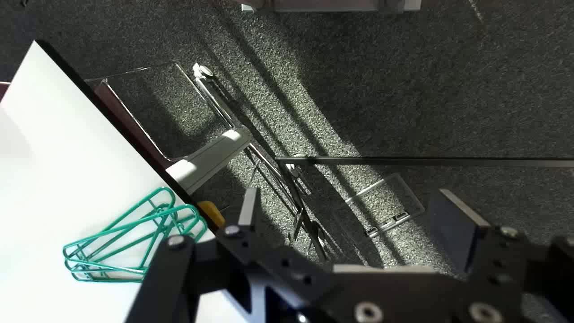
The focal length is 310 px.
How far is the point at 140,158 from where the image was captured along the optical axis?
61.7 cm

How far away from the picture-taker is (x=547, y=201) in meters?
1.156

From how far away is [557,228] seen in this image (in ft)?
3.871

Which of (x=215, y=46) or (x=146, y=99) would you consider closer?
(x=215, y=46)

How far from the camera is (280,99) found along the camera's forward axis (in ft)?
4.159

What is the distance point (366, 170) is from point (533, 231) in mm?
680

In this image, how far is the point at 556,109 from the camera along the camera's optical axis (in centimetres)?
104.8

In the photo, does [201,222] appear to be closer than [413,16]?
Yes

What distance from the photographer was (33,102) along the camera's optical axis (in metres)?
0.639

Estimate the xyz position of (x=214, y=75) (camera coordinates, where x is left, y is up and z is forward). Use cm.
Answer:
(28.9, 36.3, 130.1)

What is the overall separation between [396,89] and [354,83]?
0.511ft

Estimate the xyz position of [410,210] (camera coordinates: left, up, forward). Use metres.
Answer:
(-0.540, -0.208, 1.298)

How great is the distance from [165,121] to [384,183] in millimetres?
1025

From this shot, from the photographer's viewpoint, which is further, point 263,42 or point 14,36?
point 14,36

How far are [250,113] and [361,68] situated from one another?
0.487 meters

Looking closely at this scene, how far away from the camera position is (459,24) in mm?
1031

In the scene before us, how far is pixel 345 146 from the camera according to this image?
126.8cm

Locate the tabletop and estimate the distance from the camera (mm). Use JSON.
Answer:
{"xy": [58, 148], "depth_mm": 665}
